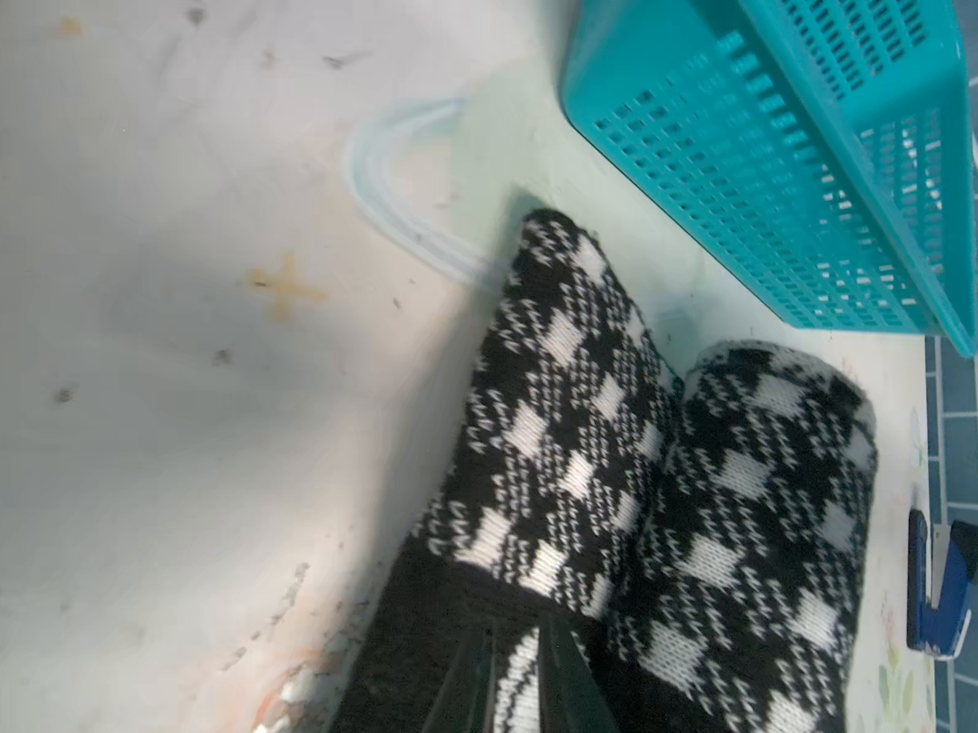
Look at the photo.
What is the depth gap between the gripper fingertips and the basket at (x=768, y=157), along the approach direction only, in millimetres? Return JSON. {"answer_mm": 151}
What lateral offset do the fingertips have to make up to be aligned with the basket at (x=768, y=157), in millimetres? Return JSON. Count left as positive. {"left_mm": -115}
